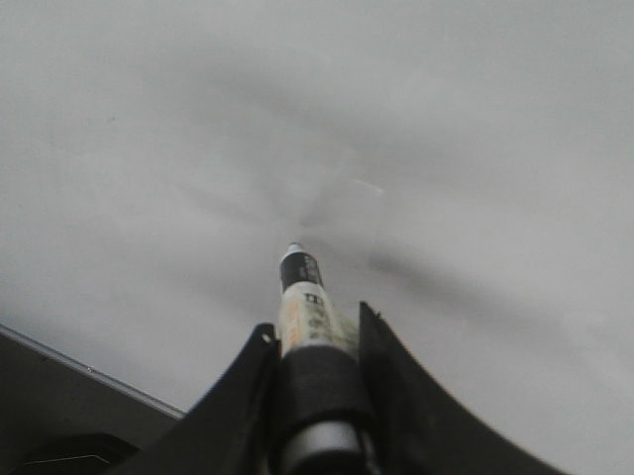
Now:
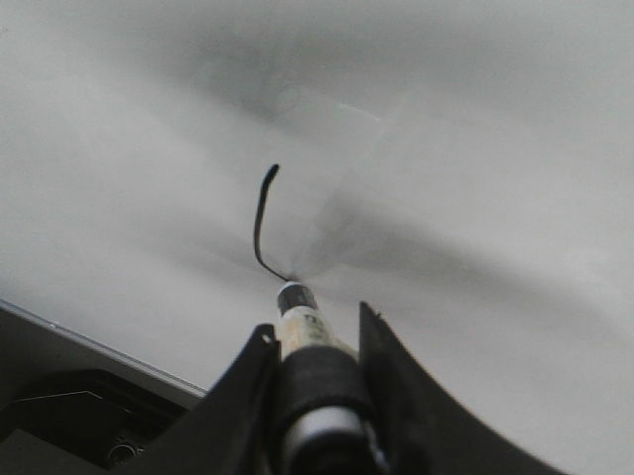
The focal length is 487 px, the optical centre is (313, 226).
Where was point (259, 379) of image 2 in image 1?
on the gripper
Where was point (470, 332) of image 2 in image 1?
[457, 358]
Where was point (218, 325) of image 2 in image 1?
hidden
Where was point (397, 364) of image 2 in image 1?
on the gripper
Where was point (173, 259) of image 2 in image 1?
[217, 303]
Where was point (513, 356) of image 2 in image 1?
[494, 379]
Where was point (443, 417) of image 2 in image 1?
on the gripper
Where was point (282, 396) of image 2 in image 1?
on the gripper
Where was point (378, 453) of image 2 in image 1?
on the gripper
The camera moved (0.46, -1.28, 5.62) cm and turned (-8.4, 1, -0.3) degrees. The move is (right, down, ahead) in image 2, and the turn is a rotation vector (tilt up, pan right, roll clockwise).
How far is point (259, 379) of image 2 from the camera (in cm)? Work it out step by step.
Same point in image 1: it moves with the camera, so can't triangulate
Depth ≈ 8.6 cm
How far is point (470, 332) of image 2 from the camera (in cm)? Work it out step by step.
Same point in image 1: (457, 358)
Lens distortion: small
Without the rotation = (457, 358) rotated by (8.4, -1, 0.3) degrees = (443, 284)
Shift in y = 284 - 332 = -48 px
Pixels from centre = 284 - 226 = 58 px
Depth = (focal length * move down - pixels from centre * move ahead) / shift = (487 * (-1.28) - 58 * 5.62) / (-48) = (-623.36 - 325.96) / (-48) = -949.32 / (-48) = 19.8 cm
